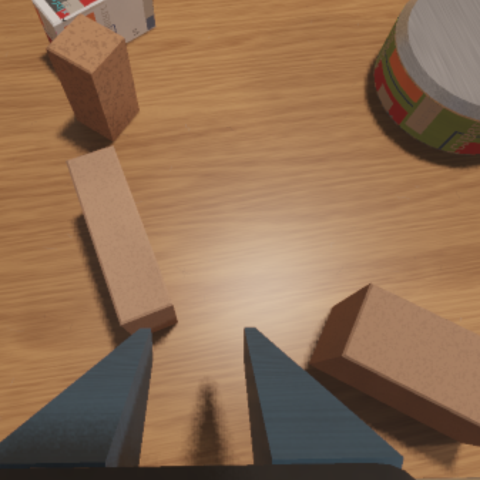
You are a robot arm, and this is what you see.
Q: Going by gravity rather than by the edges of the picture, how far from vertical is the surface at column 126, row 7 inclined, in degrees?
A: 0 deg
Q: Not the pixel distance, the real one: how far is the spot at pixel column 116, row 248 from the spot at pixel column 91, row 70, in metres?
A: 0.07 m
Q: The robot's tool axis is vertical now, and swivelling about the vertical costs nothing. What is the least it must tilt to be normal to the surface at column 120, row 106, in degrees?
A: 90 deg
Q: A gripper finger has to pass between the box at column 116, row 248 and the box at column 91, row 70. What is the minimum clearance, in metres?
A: 0.03 m
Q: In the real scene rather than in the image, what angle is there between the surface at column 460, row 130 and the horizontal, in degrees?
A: 90 deg
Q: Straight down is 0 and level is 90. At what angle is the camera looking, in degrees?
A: 20 deg
